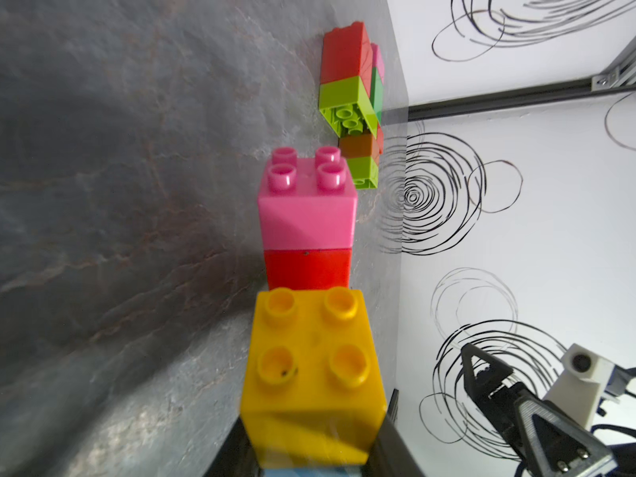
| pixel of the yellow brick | x=312, y=371 |
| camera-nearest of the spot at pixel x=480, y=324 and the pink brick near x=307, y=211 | the pink brick near x=307, y=211 |
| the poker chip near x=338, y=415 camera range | not in this picture |
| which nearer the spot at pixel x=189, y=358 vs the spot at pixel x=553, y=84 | the spot at pixel x=189, y=358 |
